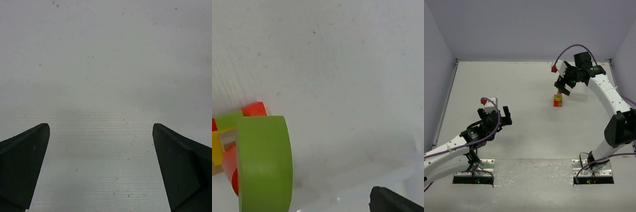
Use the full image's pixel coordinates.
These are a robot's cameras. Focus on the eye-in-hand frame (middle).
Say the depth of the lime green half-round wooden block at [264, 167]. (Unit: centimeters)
roughly 15.4 centimeters
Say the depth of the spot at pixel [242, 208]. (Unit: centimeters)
roughly 15.4 centimeters
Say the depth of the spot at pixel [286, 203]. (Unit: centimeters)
roughly 16.0 centimeters
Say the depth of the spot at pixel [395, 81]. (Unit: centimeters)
roughly 39.8 centimeters
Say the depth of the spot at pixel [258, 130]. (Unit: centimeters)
roughly 16.2 centimeters
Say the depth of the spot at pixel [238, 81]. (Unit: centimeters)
roughly 33.3 centimeters
